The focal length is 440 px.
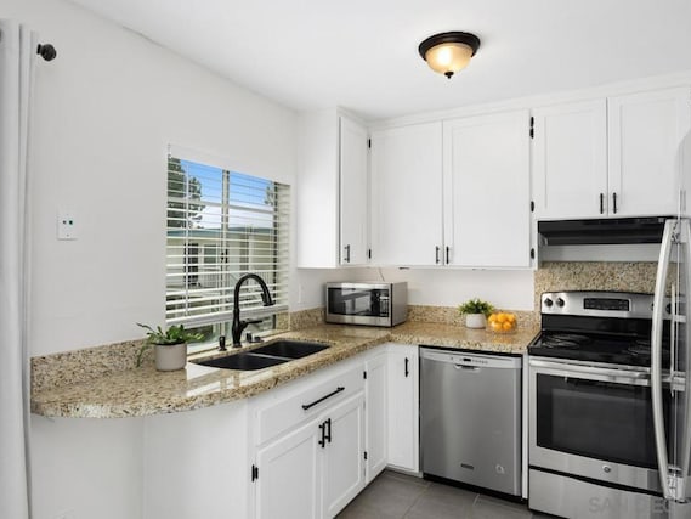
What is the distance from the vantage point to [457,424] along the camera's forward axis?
265 cm

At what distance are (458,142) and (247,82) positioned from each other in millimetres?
1445

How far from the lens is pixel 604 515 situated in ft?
7.35

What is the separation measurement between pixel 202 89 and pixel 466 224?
1.84m

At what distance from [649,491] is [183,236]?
8.80ft

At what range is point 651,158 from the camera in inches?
96.5

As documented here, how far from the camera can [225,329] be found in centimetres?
257

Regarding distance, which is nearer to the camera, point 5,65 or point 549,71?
point 5,65

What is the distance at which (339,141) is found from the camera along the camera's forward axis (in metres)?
2.99

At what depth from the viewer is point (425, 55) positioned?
2.07 m

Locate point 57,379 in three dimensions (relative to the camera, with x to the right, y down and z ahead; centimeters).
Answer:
(-110, 46, 169)

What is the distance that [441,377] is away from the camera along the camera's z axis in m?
2.71

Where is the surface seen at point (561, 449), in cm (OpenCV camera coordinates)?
(119, 104, 236)

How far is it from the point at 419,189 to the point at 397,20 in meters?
1.41

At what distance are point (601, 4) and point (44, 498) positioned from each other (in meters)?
2.90

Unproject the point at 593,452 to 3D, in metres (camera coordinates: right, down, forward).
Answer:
(1.31, 1.02, 2.28)

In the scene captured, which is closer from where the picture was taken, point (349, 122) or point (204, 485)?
point (204, 485)

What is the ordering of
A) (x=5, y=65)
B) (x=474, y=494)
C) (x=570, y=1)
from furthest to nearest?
(x=474, y=494), (x=570, y=1), (x=5, y=65)

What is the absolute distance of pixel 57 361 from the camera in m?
1.69

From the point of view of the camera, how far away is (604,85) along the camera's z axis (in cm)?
256

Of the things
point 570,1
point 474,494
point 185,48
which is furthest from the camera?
point 474,494

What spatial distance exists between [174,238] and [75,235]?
51cm

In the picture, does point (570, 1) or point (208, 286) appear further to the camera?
point (208, 286)
